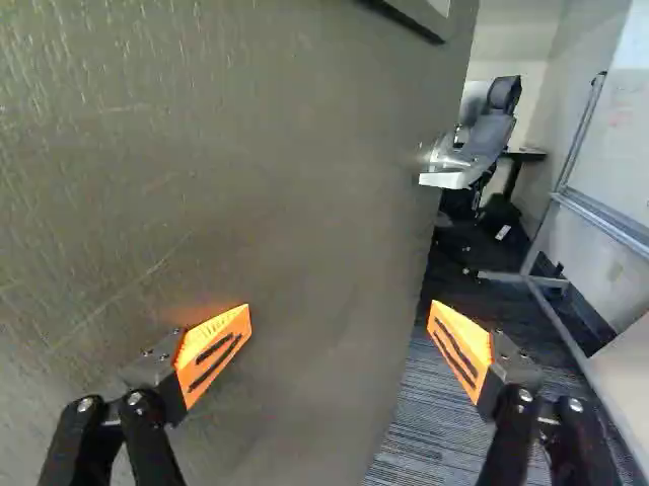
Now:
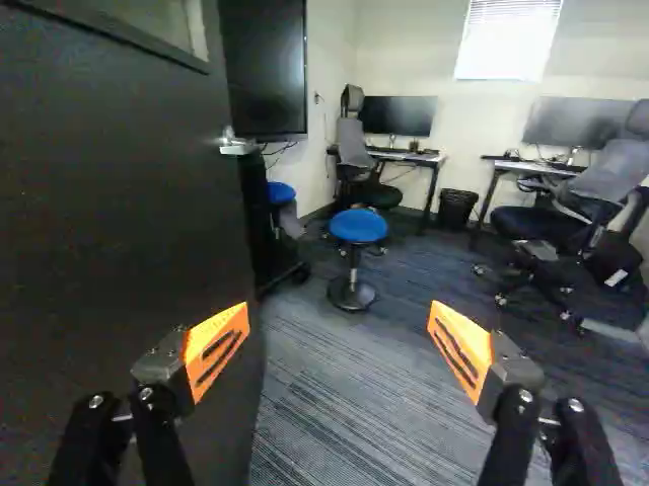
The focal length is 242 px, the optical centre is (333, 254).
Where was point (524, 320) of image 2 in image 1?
[435, 281]
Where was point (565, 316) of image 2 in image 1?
[465, 271]
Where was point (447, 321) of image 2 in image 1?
on the gripper
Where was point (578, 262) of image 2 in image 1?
[475, 224]
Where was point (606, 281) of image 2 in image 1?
[496, 236]
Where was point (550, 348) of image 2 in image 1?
[455, 301]
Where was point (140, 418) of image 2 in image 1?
on the gripper
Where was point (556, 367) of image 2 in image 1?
hidden
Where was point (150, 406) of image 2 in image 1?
on the gripper
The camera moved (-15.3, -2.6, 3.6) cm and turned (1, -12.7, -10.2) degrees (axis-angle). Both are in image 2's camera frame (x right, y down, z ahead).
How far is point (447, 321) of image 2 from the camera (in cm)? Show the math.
In image 1: it moves with the camera, so can't triangulate
Depth by eye ≈ 15.4 cm
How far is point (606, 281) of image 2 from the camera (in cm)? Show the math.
In image 1: (496, 236)
Lens distortion: too large to triangulate
Depth by eye ≈ 179.1 cm
